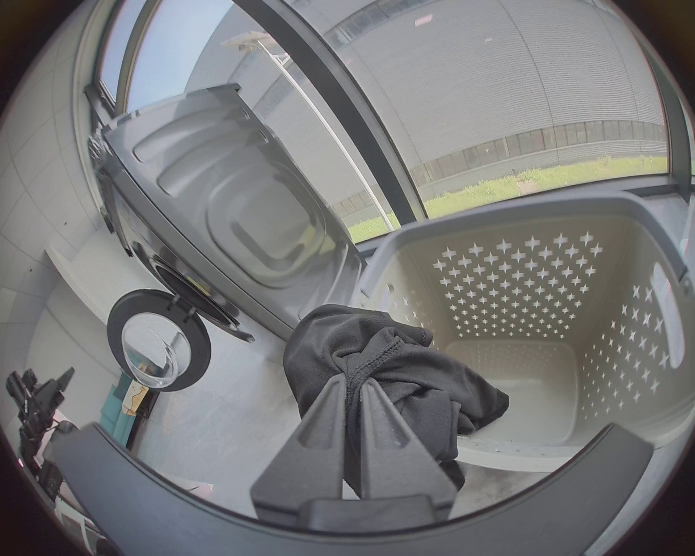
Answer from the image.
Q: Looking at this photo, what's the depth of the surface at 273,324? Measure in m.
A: ~0.350 m
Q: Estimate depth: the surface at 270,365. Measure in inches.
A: ~31.8 in
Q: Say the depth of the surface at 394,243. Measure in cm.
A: ~27.2 cm
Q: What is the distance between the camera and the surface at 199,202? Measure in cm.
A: ~26.1 cm
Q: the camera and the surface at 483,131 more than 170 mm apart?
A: Yes
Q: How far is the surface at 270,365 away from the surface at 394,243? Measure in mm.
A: ~835 mm
